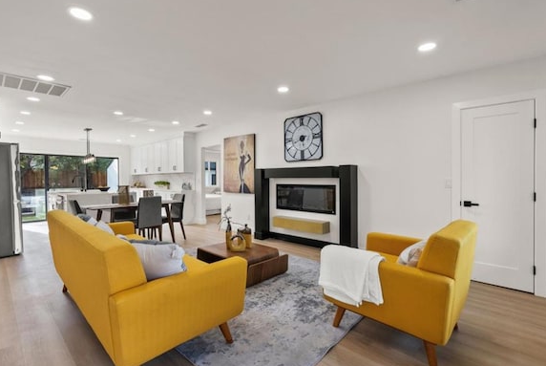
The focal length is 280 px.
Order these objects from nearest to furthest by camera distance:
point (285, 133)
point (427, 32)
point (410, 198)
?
1. point (427, 32)
2. point (410, 198)
3. point (285, 133)

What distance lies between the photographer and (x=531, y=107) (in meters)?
2.98

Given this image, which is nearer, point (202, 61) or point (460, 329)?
point (460, 329)

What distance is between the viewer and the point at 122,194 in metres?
4.76

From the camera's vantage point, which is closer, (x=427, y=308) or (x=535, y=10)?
(x=427, y=308)

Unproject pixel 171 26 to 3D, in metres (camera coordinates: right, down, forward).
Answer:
(-0.82, -1.25, 2.17)

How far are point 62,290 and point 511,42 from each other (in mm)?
5107

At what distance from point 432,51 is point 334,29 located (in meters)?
1.14

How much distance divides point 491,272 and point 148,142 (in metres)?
8.45

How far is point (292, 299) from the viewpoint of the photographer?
2.80 m

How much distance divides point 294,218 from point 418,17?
3482 millimetres

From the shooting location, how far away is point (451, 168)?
3.44 m

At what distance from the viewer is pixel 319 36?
2.41 metres

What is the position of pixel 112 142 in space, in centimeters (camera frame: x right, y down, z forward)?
(-516, -129, 870)

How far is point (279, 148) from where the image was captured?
5.25 metres

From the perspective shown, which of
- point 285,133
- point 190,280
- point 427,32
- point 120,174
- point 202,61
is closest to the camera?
point 190,280

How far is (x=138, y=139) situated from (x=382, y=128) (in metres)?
6.78

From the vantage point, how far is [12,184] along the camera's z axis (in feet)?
13.8

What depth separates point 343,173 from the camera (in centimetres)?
417

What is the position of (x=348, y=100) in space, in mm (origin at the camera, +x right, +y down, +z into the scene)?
(1159, -1267, 4314)

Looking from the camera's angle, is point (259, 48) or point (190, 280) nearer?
point (190, 280)

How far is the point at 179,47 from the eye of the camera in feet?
8.32

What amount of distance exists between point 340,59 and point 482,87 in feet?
5.61
